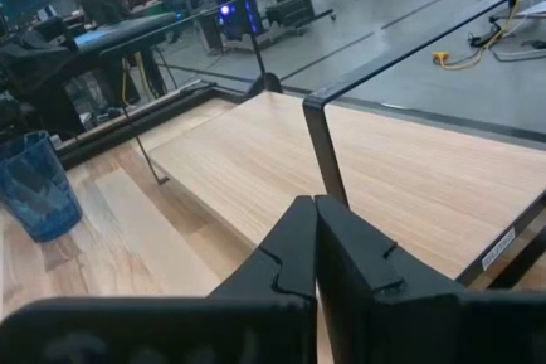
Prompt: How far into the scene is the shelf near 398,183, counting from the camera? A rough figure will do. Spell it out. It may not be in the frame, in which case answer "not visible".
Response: three hundred twenty-four millimetres

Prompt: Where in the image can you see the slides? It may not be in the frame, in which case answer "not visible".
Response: not visible

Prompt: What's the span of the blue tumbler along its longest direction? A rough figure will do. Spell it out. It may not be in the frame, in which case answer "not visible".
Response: one hundred thirty-two millimetres

